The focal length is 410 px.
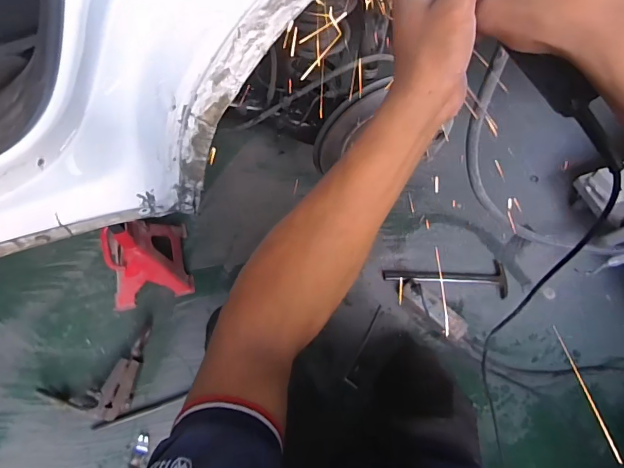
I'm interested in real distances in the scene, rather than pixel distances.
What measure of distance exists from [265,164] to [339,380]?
25.09 inches

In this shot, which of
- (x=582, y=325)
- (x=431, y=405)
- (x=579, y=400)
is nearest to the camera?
(x=431, y=405)

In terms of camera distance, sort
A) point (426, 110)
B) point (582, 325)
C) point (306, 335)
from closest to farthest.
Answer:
point (426, 110) < point (306, 335) < point (582, 325)

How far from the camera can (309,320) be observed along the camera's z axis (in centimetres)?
34.3

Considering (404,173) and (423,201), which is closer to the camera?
(404,173)

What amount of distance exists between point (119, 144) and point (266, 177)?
65.6 cm

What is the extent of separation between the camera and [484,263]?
110.5cm

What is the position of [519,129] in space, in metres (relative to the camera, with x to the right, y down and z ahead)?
(0.625, -0.316, 1.242)

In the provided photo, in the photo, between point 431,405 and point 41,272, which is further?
point 41,272

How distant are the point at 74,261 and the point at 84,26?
760mm

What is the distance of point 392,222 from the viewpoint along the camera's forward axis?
117.1 centimetres

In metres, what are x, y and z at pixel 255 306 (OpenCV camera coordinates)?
(-0.044, 0.056, 0.318)

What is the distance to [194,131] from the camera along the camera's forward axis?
47.4 centimetres

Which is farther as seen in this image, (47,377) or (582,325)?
(582,325)

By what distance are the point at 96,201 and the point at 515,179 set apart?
1197mm

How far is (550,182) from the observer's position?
3.991 feet

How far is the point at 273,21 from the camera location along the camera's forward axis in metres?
0.396

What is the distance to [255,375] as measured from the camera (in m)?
0.307

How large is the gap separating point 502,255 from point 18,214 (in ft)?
3.553

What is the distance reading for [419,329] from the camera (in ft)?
3.355

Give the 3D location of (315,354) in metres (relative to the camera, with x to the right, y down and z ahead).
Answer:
(0.007, 0.280, 0.959)

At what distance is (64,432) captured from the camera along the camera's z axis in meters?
0.900
